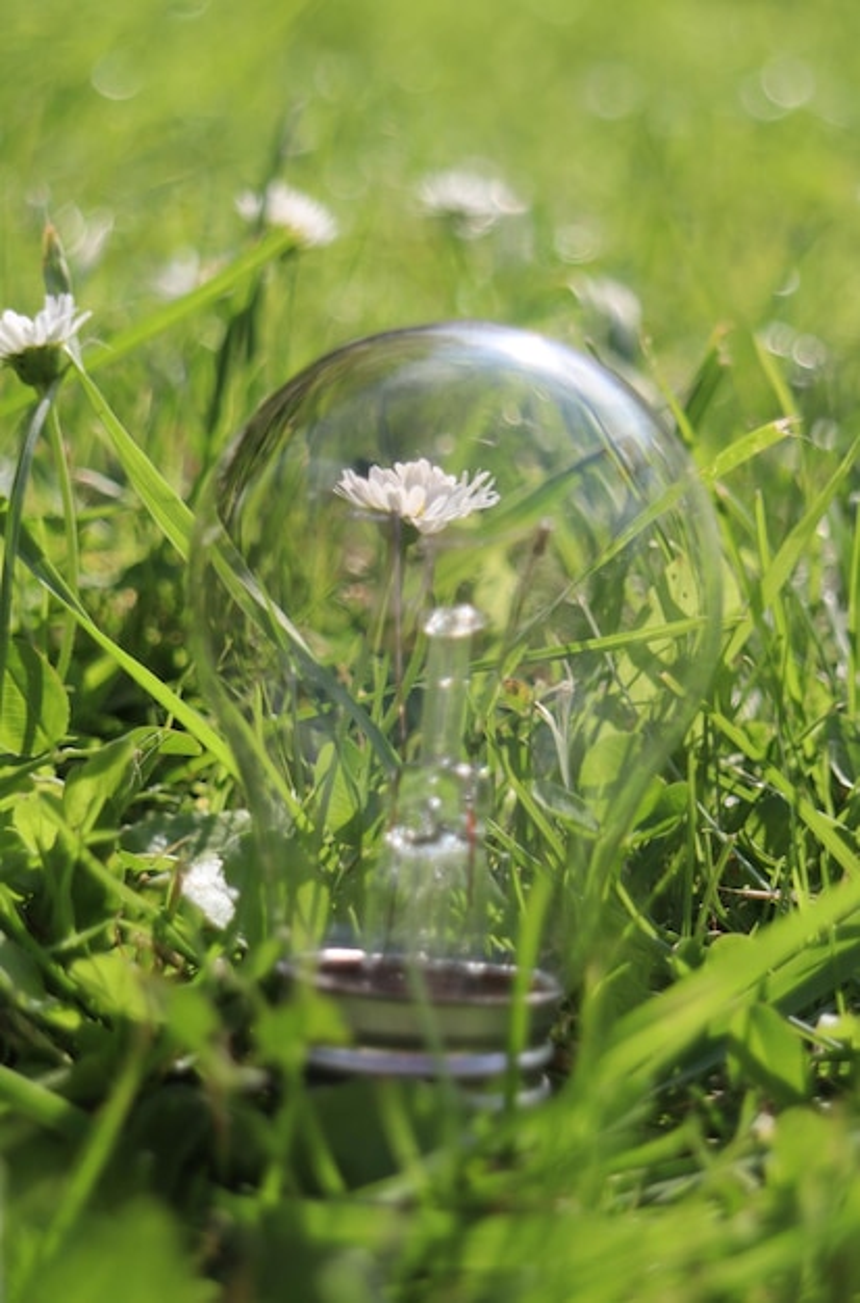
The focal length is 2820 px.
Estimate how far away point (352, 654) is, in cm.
33.1
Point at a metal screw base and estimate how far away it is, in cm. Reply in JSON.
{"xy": [436, 1023], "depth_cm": 27.2}
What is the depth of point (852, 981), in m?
0.312
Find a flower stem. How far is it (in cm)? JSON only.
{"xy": [67, 538], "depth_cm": 34.6}
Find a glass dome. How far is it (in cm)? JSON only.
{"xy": [450, 538], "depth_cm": 31.8}
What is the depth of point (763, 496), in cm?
42.9
